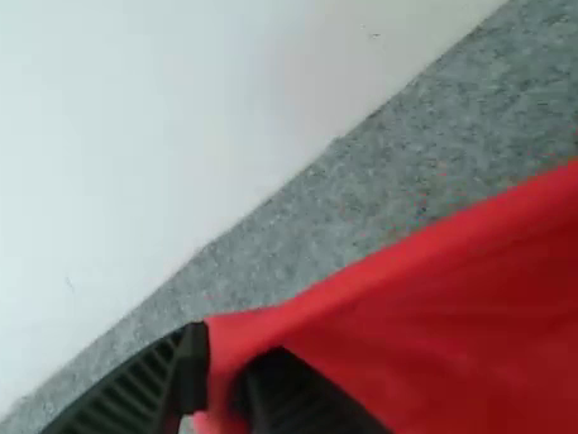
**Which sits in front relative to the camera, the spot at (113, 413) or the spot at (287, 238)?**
spot at (113, 413)

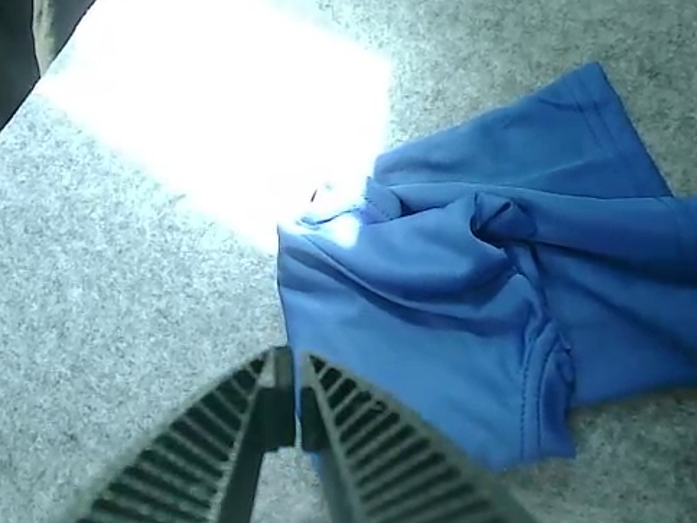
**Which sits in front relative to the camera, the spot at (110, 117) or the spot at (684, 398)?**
spot at (684, 398)

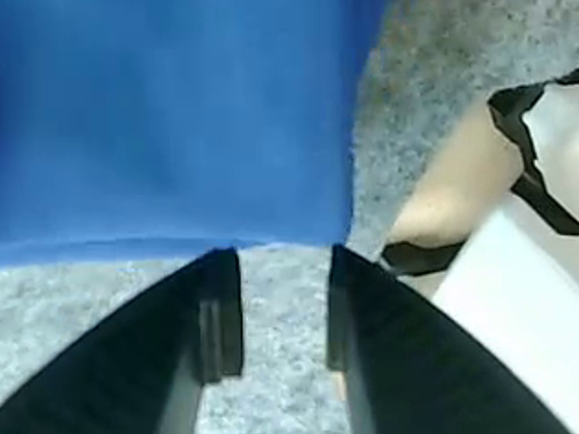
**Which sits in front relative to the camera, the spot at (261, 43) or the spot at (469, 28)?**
spot at (261, 43)

